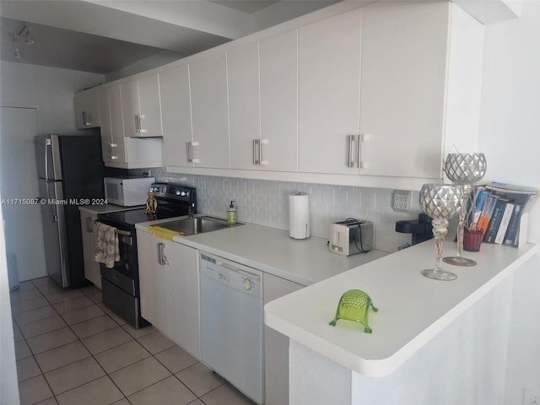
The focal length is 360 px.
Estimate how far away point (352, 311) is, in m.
0.90
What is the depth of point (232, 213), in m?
2.91
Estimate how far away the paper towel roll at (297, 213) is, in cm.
230.7
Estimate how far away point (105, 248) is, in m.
3.11
